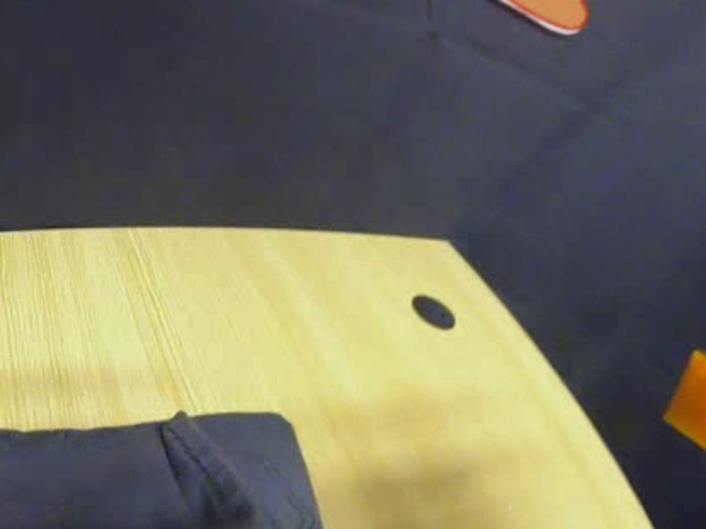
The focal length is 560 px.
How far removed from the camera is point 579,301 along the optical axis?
64.4cm

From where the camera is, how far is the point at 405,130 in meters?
0.423

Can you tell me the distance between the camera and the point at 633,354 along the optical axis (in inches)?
30.91

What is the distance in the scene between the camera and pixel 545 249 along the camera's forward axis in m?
0.553

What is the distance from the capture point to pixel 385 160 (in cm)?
44.2

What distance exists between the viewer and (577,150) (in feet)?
1.481

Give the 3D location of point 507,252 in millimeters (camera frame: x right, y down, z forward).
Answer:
(160, -21, 552)

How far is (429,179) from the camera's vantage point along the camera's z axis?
465 mm

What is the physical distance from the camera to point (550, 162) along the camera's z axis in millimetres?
461

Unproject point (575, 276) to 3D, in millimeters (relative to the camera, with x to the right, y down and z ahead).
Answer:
(259, 0, 599)

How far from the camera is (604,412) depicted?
92.0 cm
